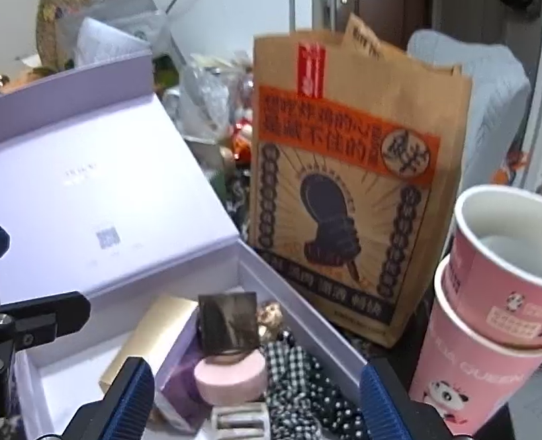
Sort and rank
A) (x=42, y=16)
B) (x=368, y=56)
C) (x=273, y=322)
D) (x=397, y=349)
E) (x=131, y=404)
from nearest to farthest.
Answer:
(x=131, y=404)
(x=368, y=56)
(x=273, y=322)
(x=397, y=349)
(x=42, y=16)

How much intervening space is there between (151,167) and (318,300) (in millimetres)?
207

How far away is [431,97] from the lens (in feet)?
0.729

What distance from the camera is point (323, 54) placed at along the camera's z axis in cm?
25.1

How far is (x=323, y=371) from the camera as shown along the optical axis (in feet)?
0.949

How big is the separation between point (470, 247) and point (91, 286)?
28.1 cm

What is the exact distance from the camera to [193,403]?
10.60 inches

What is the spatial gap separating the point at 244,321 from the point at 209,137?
299 mm

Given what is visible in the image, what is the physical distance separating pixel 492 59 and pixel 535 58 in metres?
1.465

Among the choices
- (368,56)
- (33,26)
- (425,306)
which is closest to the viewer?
(368,56)

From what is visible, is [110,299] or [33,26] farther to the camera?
[33,26]

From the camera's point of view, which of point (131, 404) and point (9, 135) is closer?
point (131, 404)

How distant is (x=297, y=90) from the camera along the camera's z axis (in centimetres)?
27.7

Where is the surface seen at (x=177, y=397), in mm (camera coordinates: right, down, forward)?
(-64, 122, 256)

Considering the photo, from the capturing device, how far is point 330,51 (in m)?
0.249

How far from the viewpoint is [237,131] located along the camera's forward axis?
545mm

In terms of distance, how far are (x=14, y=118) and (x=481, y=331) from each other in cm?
45.9

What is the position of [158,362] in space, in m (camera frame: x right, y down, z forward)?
(-0.076, 0.095, 0.255)

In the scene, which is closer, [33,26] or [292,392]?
[292,392]

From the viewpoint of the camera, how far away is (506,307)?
0.528 ft

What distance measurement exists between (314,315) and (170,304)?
0.365ft

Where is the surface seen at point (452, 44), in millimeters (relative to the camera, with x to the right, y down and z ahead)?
(357, -353, 696)

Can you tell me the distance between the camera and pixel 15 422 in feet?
0.847
